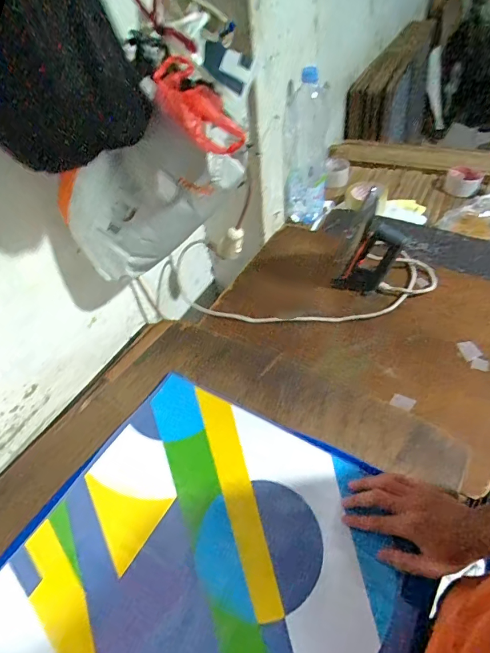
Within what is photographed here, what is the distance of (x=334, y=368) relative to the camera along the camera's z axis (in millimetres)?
736

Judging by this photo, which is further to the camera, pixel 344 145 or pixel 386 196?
pixel 344 145

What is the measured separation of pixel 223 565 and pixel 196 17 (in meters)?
0.713

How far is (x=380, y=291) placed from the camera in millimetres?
817

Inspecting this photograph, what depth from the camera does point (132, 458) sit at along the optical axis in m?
0.648

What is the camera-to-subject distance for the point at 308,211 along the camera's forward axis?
105.7 centimetres

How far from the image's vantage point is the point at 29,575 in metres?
0.549

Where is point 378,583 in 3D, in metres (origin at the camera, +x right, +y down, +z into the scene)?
(0.166, 0.319, 0.503)

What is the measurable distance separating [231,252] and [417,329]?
0.405m

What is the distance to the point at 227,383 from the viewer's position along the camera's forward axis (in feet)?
2.459

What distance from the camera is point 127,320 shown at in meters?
0.877

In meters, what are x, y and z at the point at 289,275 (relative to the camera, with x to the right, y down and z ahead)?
(0.103, -0.118, 0.939)

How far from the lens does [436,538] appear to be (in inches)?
19.66

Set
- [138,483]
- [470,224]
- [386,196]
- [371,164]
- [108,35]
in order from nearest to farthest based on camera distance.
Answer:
[108,35] < [138,483] < [470,224] < [386,196] < [371,164]

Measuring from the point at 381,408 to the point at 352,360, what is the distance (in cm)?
10.2

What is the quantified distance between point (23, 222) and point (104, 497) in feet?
1.390

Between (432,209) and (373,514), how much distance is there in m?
0.775

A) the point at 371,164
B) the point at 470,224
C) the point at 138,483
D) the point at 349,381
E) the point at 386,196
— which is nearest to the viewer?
the point at 138,483

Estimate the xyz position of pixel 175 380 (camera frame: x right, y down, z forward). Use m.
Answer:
(-0.122, 0.095, 0.714)

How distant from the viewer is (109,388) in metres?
0.745

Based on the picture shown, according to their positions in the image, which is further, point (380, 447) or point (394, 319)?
point (394, 319)

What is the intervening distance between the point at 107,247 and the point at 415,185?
951 mm

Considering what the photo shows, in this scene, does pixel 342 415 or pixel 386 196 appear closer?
pixel 342 415
